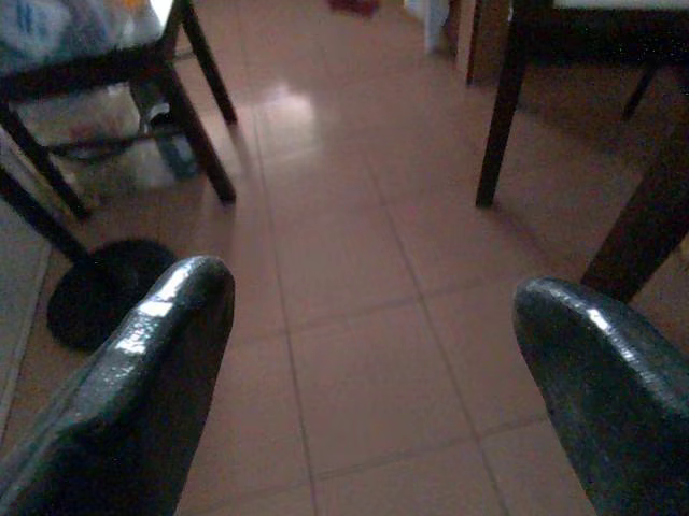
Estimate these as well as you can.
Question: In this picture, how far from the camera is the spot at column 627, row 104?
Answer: 113.2 centimetres

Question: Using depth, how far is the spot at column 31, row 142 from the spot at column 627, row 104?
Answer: 143.1 centimetres

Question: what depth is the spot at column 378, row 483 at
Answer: 72.4 centimetres

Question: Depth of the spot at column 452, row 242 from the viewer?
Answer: 96.8 centimetres

